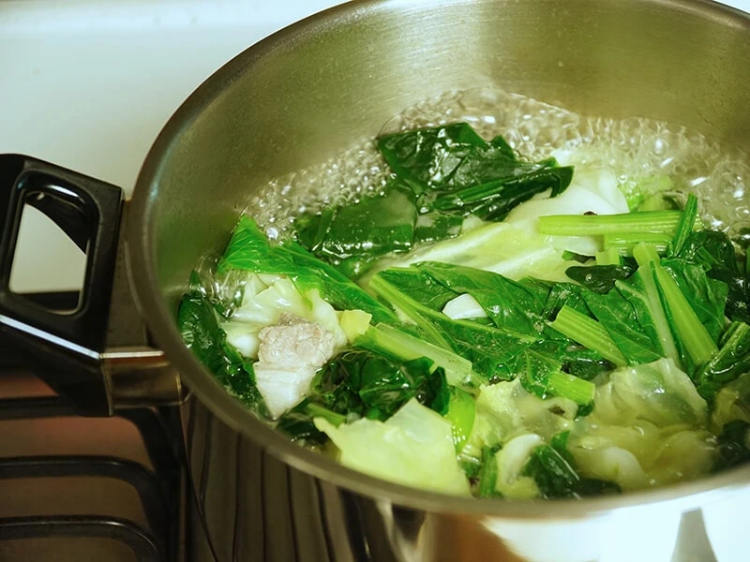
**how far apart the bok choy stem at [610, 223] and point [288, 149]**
11.6 cm.

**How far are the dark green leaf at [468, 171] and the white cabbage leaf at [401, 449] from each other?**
13.9 cm.

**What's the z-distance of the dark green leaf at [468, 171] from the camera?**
44.2 cm.

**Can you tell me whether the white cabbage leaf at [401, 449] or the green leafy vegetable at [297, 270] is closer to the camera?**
The white cabbage leaf.

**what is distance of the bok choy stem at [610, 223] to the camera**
41.7 cm.

